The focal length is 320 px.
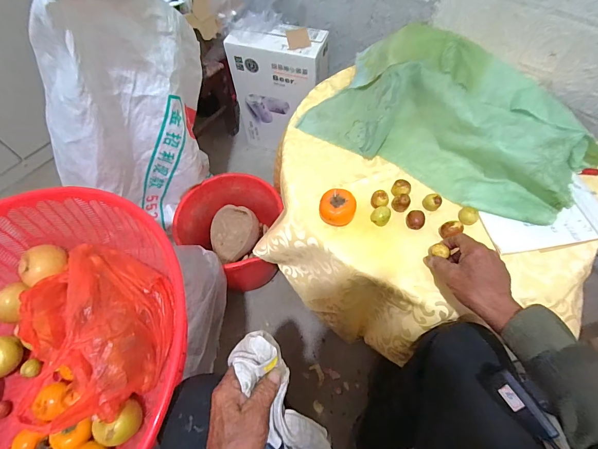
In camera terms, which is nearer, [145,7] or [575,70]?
[145,7]

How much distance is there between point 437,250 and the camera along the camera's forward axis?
48.5cm

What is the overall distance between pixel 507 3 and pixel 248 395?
81.6 cm

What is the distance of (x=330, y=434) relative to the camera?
0.783 metres

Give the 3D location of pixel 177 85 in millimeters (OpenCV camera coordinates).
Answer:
(-245, -279, 646)

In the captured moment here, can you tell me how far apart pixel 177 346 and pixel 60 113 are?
473 mm

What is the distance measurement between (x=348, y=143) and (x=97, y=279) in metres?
0.524

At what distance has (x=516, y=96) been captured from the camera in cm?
57.9

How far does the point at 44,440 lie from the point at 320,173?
614mm

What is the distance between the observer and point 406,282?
49.7 cm

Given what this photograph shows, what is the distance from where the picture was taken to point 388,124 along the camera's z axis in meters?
0.607

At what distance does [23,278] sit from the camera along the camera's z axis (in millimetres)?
575

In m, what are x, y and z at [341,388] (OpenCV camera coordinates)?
(0.107, 0.415, 0.813)

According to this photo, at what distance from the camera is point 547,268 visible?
1.620 ft

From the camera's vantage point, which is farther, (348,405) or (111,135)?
(348,405)

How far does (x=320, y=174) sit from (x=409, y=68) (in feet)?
0.802

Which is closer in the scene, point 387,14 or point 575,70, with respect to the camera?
point 575,70

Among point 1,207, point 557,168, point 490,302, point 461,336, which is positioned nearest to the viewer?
point 490,302

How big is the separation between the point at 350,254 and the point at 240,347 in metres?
0.224

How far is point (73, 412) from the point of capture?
0.428 m

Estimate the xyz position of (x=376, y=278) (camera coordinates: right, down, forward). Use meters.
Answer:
(0.121, 0.084, 0.501)

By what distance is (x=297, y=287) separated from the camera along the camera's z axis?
670 mm

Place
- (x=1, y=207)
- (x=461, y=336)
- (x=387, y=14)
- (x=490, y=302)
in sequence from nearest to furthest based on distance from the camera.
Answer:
(x=490, y=302), (x=461, y=336), (x=1, y=207), (x=387, y=14)
